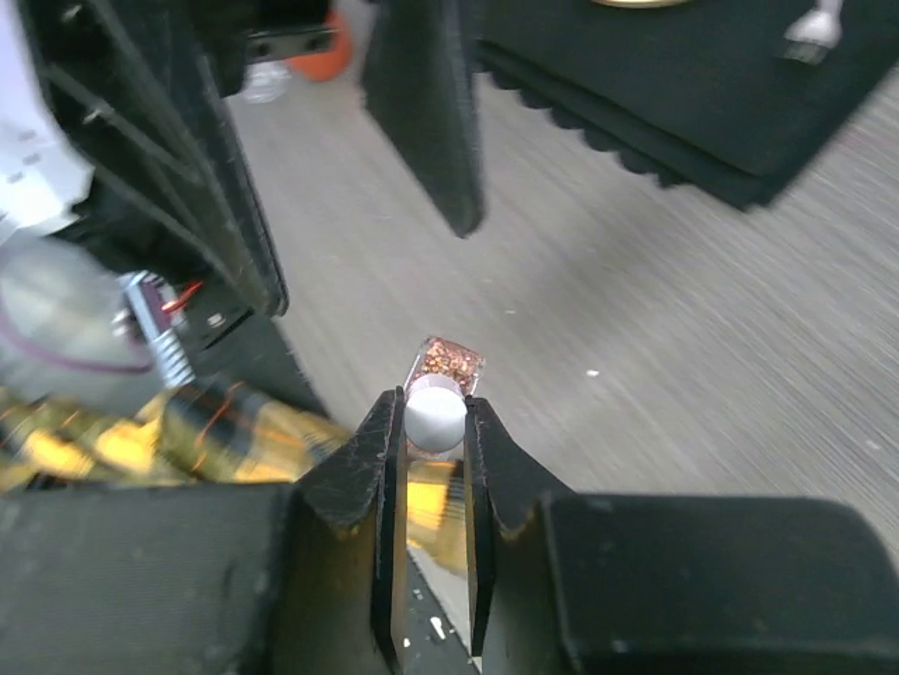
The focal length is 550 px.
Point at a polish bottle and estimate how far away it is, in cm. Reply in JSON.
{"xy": [447, 363], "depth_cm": 15.8}
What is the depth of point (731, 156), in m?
0.395
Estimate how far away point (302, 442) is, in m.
0.415
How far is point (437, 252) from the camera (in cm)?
47.3
